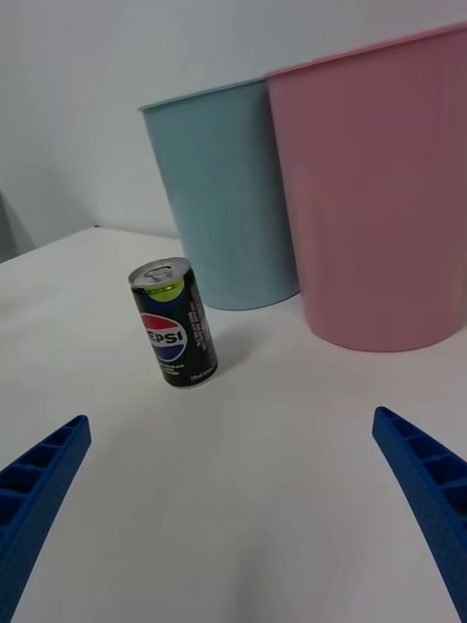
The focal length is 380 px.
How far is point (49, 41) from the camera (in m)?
0.722
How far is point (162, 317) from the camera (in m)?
0.297
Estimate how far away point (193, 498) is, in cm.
24.0
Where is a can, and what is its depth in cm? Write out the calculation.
Pixel: (169, 302)
Opposite edges: (156, 261), (194, 384)
Size in pixels = sqrt((194 - 156)^2 + (384 - 261)^2) = 129 px
Actual size: about 10.9 cm
Distance from the camera = focal length * actual size / size in pixels = 380 * 10.9 / 129 = 32.1 cm
